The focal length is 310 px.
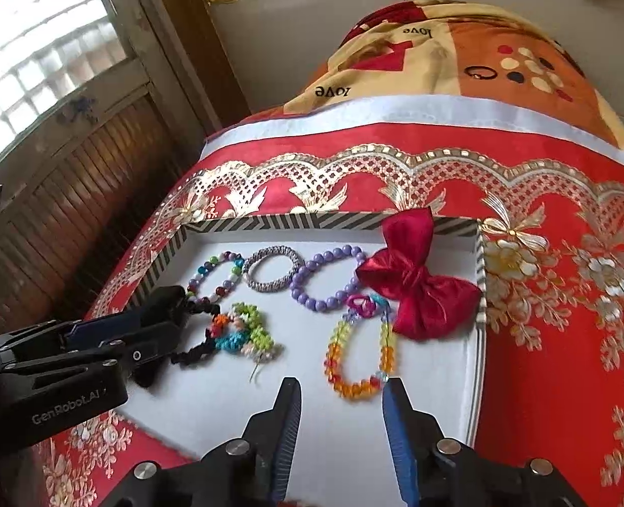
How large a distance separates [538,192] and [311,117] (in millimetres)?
312

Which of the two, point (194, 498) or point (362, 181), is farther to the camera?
point (362, 181)

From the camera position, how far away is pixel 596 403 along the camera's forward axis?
0.412 ft

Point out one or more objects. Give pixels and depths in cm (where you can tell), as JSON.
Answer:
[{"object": "rainbow bead bracelet", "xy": [359, 350]}, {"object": "red bedspread", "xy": [586, 304], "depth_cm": 17.7}]

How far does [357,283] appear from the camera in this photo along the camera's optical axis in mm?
252

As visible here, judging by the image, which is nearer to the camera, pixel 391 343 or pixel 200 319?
pixel 391 343

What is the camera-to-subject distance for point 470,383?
16.8cm

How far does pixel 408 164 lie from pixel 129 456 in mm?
404

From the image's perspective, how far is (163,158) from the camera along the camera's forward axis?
64.7cm

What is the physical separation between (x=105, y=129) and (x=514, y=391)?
73.5 cm

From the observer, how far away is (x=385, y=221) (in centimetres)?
25.4

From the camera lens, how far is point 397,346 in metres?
0.208

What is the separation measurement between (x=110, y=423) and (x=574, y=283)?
0.457m

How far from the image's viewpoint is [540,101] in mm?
286

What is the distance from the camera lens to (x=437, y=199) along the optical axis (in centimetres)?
30.0

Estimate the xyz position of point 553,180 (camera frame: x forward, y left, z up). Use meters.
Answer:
(0.253, -0.249, 0.091)

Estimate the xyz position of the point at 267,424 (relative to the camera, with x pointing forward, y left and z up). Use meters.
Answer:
(0.084, 0.015, -0.051)

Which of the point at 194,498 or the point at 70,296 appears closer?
the point at 194,498
